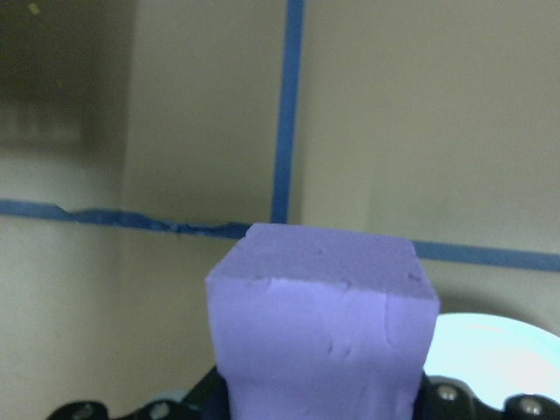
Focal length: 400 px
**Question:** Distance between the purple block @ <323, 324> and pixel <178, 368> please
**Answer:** 0.167 meters

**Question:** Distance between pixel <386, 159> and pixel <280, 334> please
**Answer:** 0.145 meters

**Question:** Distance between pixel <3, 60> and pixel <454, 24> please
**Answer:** 0.267 meters

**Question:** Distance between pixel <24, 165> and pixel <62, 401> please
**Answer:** 0.151 meters

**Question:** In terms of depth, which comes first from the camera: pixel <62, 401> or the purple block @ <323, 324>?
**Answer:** the purple block @ <323, 324>

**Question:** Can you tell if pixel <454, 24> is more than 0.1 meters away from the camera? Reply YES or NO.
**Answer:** YES

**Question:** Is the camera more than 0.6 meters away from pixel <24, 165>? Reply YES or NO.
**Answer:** NO

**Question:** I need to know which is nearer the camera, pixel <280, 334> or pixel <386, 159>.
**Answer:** pixel <280, 334>

